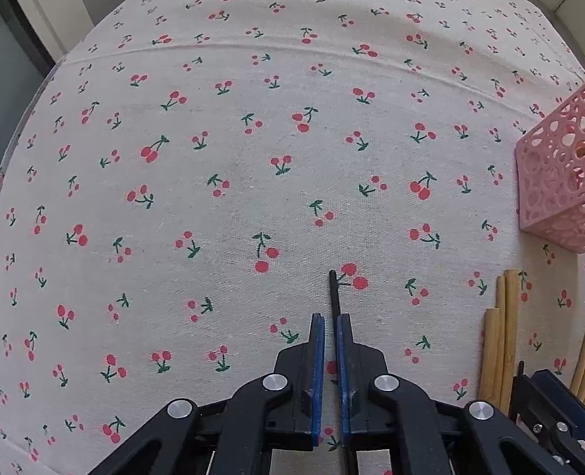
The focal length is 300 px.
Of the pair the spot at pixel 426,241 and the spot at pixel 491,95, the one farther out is the spot at pixel 491,95.
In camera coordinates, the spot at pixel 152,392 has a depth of 0.124 metres.
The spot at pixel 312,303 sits 0.137 metres from the camera.
